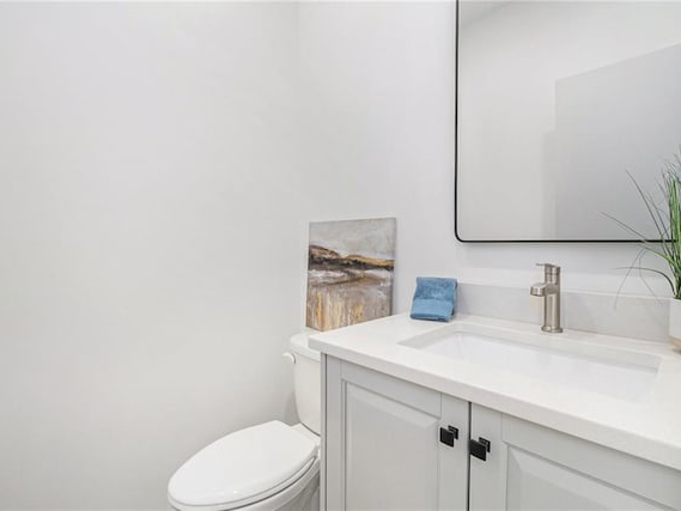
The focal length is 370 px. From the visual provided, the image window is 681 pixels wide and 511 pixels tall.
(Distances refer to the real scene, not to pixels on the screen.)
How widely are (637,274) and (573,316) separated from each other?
18 centimetres

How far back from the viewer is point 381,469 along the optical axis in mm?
803

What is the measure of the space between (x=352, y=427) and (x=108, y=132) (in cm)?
126

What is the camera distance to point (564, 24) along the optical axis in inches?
39.5

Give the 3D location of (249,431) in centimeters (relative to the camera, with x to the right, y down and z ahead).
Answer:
(-34, 66, 138)

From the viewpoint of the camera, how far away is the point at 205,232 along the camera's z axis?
1.53 meters

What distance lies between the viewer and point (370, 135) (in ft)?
4.87

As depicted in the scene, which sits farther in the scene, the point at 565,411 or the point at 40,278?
the point at 40,278

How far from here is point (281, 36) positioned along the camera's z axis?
175 centimetres

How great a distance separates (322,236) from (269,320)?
0.46 meters

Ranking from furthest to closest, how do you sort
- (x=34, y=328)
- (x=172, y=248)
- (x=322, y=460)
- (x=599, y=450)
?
1. (x=172, y=248)
2. (x=34, y=328)
3. (x=322, y=460)
4. (x=599, y=450)

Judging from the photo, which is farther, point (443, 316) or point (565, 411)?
point (443, 316)

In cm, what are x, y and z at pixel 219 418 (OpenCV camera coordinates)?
(-51, 69, 157)

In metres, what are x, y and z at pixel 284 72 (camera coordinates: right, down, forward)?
(-0.27, -0.88, 1.77)

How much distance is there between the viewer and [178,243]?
1.46 metres

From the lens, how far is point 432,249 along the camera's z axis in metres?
1.30

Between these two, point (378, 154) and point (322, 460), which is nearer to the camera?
point (322, 460)

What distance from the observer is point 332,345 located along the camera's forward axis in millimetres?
895

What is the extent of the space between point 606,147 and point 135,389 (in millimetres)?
1696

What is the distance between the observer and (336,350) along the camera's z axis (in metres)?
0.88

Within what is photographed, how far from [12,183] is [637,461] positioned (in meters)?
1.62

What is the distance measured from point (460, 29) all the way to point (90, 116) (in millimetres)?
1273

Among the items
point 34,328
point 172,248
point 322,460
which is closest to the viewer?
point 322,460
